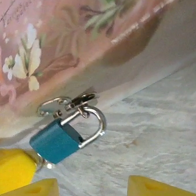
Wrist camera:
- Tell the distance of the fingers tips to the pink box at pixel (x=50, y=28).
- about 7 cm
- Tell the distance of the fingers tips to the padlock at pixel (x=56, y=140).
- about 5 cm
